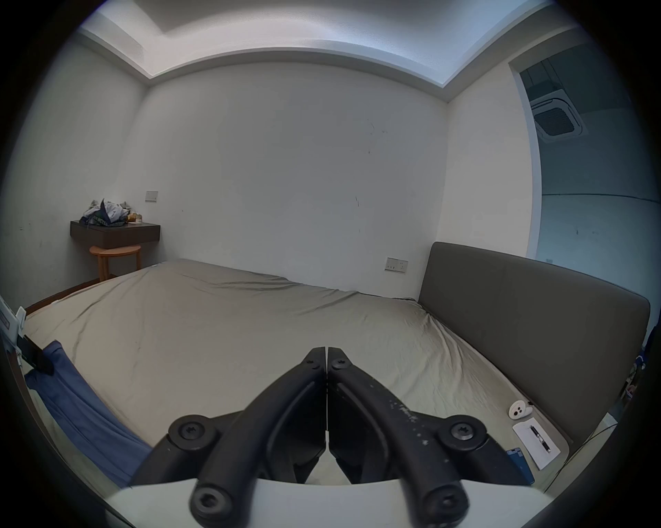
Input: Taking depth into account, what's the distance between the surface at (432,197) and the surface at (408,302)? A rough figure will do. Say it as you would aloud.
Output: eighty-five centimetres
Input: Does the surface at (408,302) fall at a range of less than 70 centimetres from the camera?
Output: no
Input: Depth estimate for the surface at (209,356), please. A rough figure will do. Say it as you would aloud.
Output: forty-eight centimetres
Input: dist the surface at (186,374) to the surface at (335,246)? A rough figure will do. Say it as you would aloud.
Output: one hundred eighteen centimetres
Input: Please report the distance between the lens and the surface at (335,246). A rough figure will do. Say it as you would aloud.
Output: one hundred thirty-nine centimetres
Input: What's the camera depth reading for the surface at (432,197)? A rough figure will do. Say it as you would aloud.
Output: one hundred thirty-six centimetres
